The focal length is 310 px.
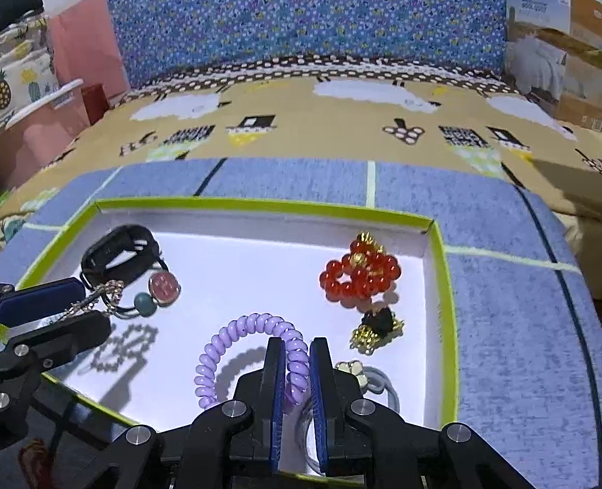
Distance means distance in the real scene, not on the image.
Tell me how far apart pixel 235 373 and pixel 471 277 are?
0.156m

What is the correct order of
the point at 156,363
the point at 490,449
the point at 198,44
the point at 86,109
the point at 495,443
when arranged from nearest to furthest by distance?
the point at 490,449 < the point at 495,443 < the point at 156,363 < the point at 86,109 < the point at 198,44

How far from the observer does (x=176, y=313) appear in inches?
6.95

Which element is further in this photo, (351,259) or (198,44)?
(198,44)

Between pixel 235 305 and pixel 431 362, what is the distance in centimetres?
11.5

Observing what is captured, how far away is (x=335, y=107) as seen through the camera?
0.660 meters

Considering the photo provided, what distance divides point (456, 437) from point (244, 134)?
576 mm

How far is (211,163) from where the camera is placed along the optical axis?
1.055ft

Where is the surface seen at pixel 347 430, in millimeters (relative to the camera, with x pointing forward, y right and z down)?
(71, 13, 49)

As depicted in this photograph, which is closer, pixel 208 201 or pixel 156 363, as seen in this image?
pixel 156 363

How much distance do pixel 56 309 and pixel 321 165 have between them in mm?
251

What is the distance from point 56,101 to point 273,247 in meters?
1.086

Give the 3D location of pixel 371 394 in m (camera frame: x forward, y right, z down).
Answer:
(0.133, 0.034, 0.071)

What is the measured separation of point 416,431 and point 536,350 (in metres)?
0.128

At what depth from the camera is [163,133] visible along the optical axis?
618 mm

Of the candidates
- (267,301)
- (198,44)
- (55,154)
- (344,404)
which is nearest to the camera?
(344,404)

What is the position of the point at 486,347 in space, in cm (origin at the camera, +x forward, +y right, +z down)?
(14.4, 10.4, 5.5)

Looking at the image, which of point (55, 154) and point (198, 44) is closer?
point (55, 154)

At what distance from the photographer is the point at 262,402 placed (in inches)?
3.14

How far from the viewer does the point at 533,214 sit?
0.227m

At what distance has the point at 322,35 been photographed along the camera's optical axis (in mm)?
1024

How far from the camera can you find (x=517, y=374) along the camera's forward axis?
0.128 metres

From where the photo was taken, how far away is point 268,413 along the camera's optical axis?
75 mm
